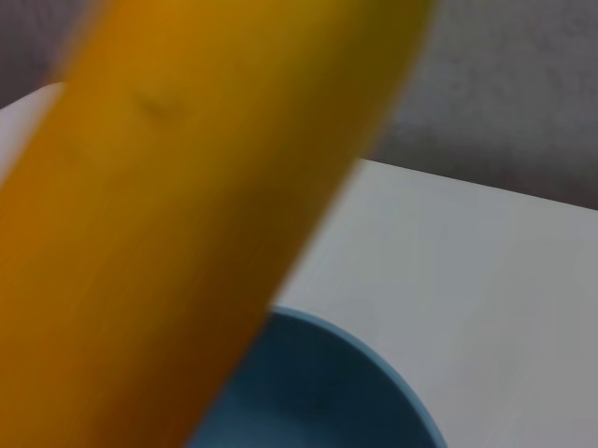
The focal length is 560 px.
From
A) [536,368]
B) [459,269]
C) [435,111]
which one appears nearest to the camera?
[536,368]

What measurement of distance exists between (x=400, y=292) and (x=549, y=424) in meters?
0.130

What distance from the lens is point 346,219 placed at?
487 mm

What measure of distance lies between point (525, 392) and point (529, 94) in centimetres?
25.2

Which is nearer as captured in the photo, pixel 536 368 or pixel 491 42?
pixel 536 368

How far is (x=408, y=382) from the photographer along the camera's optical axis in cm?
35.5

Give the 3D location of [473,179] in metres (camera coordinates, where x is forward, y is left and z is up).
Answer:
(0.549, -0.162, 0.044)

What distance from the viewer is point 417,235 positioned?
46.4 centimetres

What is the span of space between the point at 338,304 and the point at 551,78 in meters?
0.251

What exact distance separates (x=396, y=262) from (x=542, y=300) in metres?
0.106

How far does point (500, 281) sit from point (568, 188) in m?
0.148

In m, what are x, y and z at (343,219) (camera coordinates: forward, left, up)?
(0.487, -0.033, 0.005)

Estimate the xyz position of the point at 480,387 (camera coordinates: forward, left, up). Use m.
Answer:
(0.349, -0.107, -0.100)

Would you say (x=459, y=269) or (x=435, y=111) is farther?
(x=435, y=111)

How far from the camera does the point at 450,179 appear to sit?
0.523m

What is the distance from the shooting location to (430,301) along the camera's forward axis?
406 millimetres

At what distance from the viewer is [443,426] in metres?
0.330

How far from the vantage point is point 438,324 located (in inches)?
15.37

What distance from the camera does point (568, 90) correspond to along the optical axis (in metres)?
0.457

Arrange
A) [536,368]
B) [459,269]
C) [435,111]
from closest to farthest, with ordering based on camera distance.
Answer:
[536,368]
[459,269]
[435,111]

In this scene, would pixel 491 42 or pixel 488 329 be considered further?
pixel 491 42

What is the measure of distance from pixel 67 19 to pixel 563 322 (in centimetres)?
60.4

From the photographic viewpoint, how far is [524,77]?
1.533 ft
